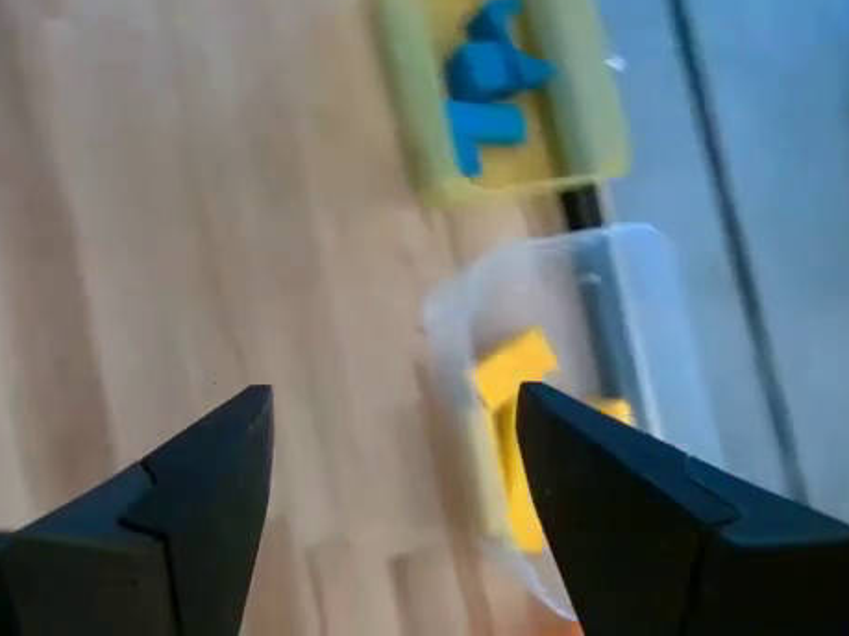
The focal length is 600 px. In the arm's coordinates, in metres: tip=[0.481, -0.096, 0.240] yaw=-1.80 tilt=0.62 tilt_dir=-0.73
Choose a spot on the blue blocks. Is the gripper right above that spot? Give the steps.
Blue blocks: pixel (487, 78)
Where the gripper would land: (224, 408)
Error right in the image ≈ 0.157 m
Error up in the image ≈ 0.214 m
Image right, in the arm's axes = (cos(yaw), sin(yaw)) = (cos(-1.80), sin(-1.80)) = (-0.227, -0.974)
Image up, in the arm's axes = (-sin(yaw), cos(yaw)) = (0.974, -0.227)
Move = error right * image right + error up * image up = 0.157 * (-0.227, -0.974) + 0.214 * (0.974, -0.227) = (0.173, -0.201) m
Goal = tip + move = (0.481, -0.096) + (0.173, -0.201) = (0.654, -0.297) m
Length of the move = sqrt(0.173^2 + (-0.201)^2) = 0.265 m
Lined up (within 0.02 m)? 0.265 >= 0.02, so no
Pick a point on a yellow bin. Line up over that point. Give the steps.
Yellow bin: pixel (585, 82)
Where the gripper would land: (224, 408)
Error right in the image ≈ 0.229 m
Error up in the image ≈ 0.221 m
Image right, in the arm's axes = (cos(yaw), sin(yaw)) = (cos(-1.80), sin(-1.80)) = (-0.227, -0.974)
Image up, in the arm's axes = (-sin(yaw), cos(yaw)) = (0.974, -0.227)
Move = error right * image right + error up * image up = 0.229 * (-0.227, -0.974) + 0.221 * (0.974, -0.227) = (0.163, -0.273) m
Goal = tip + move = (0.481, -0.096) + (0.163, -0.273) = (0.644, -0.369) m
Length of the move = sqrt(0.163^2 + (-0.273)^2) = 0.318 m
Lined up already (within 0.02 m)? 0.318 >= 0.02, so no
